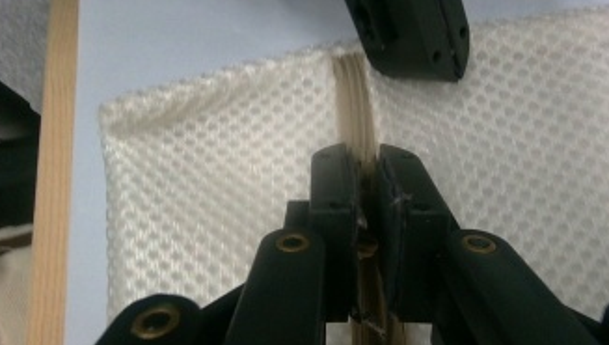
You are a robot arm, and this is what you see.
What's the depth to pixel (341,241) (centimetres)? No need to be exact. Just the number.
7

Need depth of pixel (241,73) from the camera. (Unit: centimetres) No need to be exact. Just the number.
13

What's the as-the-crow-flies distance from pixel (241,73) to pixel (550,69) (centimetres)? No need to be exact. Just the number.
9

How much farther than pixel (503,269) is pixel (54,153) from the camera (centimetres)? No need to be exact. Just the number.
10

